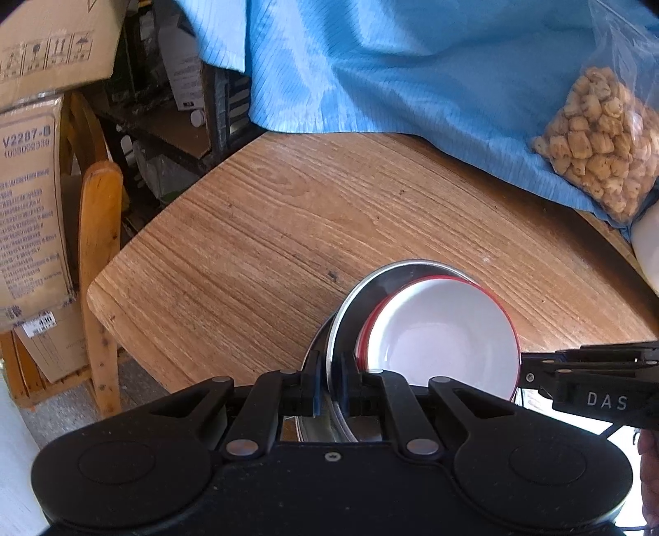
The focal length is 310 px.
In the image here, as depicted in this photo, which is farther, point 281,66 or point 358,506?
point 281,66

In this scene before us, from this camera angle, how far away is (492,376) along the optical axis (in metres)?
0.143

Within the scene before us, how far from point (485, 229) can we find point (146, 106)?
0.531 meters

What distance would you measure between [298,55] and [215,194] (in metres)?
0.168

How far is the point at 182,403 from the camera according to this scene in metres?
0.076

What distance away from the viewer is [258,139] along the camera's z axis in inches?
12.19

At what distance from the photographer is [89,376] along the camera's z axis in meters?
0.445

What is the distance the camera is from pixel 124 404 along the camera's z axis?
763 millimetres

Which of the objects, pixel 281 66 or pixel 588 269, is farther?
pixel 588 269

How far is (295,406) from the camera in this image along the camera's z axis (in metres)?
0.098

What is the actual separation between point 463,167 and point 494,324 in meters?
0.271

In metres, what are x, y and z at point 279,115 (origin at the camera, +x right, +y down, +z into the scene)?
(-0.059, -0.183, 0.293)

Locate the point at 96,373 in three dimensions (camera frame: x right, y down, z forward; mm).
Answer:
(-434, 162, 425)

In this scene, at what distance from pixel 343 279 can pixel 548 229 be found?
0.294 meters

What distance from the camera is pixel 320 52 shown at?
0.904 feet

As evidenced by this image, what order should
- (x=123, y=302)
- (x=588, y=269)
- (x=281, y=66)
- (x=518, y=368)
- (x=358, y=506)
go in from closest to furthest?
(x=358, y=506) → (x=518, y=368) → (x=123, y=302) → (x=281, y=66) → (x=588, y=269)

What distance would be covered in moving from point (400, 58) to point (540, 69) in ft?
0.591

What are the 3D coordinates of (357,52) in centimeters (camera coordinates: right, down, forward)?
(2.8, -27.1, 28.3)

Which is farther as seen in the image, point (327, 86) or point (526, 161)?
point (327, 86)

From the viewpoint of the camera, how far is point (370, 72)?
0.302 m

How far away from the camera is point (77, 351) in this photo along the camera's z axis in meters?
0.388

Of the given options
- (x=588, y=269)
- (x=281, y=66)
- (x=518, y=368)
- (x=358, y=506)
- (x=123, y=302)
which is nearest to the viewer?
(x=358, y=506)

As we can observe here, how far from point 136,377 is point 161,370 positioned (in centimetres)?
85.0
